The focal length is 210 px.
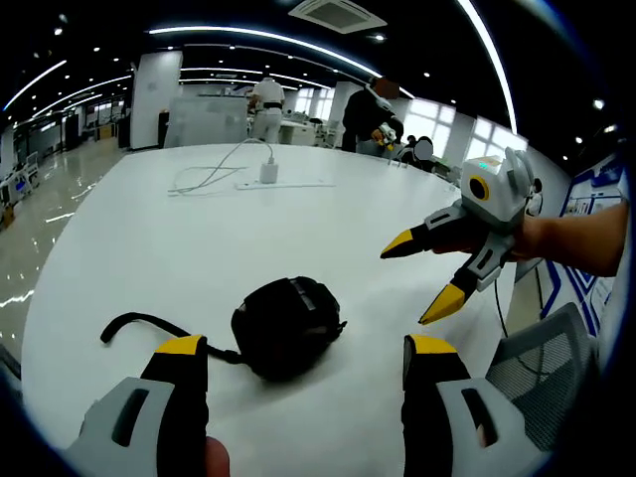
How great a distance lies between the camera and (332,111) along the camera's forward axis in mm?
5508

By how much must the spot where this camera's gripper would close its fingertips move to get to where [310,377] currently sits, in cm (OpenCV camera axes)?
(-0.6, 6.9, 5.3)

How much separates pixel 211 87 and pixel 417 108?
6.039m

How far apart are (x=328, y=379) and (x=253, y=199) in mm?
380

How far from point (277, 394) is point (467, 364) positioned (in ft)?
0.802

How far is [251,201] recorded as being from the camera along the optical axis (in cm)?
43.3

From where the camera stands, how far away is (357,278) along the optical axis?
0.300 metres

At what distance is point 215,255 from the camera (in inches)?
10.88

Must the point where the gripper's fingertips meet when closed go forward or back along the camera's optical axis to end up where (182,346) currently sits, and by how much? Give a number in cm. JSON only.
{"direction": "back", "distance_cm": 3.6}

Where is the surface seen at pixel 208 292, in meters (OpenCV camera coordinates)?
(-0.124, 0.061, 0.223)

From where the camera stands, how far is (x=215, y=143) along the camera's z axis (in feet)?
3.009

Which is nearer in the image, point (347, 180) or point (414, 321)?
point (414, 321)

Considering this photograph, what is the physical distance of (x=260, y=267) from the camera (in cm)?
27.8

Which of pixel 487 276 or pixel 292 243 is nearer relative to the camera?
pixel 487 276

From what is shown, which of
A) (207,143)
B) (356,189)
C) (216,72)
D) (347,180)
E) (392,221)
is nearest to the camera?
(392,221)

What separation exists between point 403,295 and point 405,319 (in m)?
0.046

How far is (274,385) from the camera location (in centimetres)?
15.5

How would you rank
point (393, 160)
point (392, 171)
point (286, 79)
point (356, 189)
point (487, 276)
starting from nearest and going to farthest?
1. point (487, 276)
2. point (356, 189)
3. point (392, 171)
4. point (393, 160)
5. point (286, 79)

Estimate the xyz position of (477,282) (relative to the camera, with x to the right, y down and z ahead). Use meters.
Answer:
(0.144, 0.036, 0.140)

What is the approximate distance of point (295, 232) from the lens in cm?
36.8

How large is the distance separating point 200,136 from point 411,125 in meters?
6.030

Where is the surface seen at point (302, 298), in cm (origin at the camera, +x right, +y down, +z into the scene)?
(-0.7, 3.9, 13.9)

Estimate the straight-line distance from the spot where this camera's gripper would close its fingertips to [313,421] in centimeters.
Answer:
9.8

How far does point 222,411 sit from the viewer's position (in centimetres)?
12.0

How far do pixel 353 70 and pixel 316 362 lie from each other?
5.967 meters

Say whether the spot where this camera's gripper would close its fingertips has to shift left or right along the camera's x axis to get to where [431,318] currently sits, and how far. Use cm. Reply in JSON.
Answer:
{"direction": "right", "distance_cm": 9.7}

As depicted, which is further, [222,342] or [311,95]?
[311,95]
